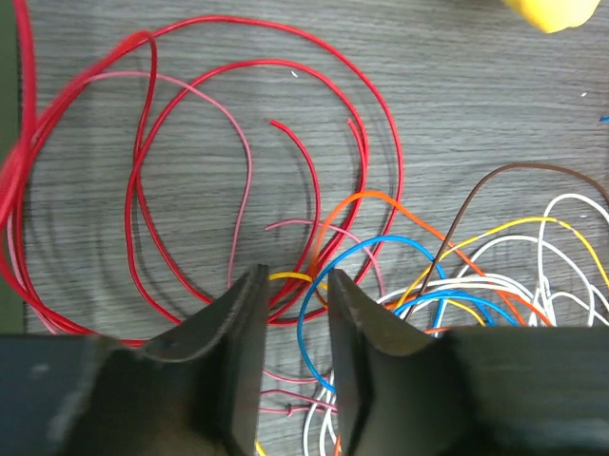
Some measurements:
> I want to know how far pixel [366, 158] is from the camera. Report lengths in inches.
It's 6.3 inches away.
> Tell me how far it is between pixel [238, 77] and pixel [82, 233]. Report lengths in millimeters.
It's about 82 millimeters.
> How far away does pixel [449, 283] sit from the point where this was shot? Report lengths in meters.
I'd say 0.167 meters.
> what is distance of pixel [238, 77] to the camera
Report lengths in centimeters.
It's roughly 14.3 centimeters from the lens.
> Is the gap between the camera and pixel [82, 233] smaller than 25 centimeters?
Yes
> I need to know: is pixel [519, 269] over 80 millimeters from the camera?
Yes
